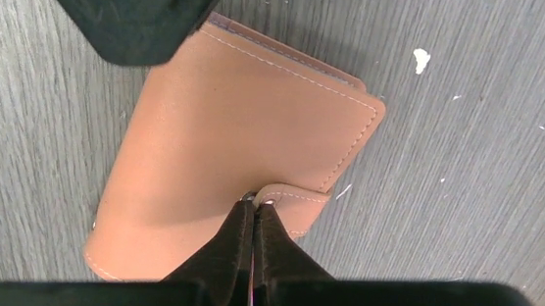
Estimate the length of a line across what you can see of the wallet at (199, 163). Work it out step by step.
Physical span ≈ 7.4 cm
Edges: (127, 130), (315, 217)
Span in pixels = √((315 − 127)² + (217 − 130)²) = 207 px
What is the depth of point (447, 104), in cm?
17.5
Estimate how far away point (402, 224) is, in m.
0.213
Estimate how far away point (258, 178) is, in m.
0.144
